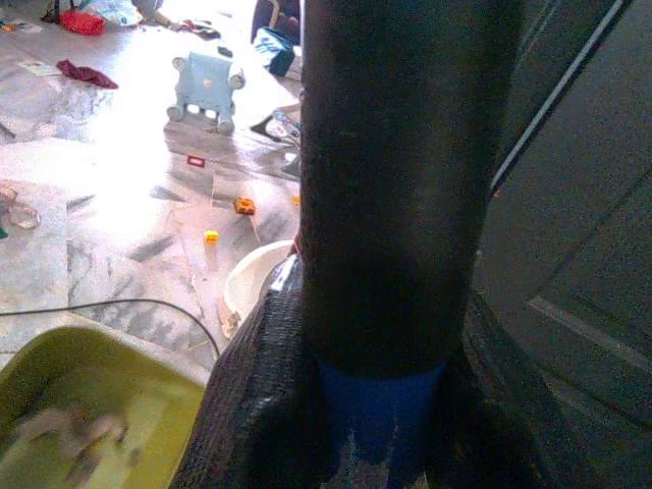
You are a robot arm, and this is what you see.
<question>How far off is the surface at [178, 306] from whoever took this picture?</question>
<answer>106.0 centimetres</answer>
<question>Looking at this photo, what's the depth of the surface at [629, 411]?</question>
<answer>53.8 centimetres</answer>
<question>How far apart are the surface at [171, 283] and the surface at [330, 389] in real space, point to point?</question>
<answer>113.0 centimetres</answer>
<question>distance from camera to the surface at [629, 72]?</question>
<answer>39.7 centimetres</answer>
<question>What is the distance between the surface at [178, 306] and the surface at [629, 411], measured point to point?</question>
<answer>93.3 centimetres</answer>
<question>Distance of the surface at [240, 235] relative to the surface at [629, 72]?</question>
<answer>115.1 centimetres</answer>
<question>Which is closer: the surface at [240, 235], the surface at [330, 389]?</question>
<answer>the surface at [330, 389]</answer>
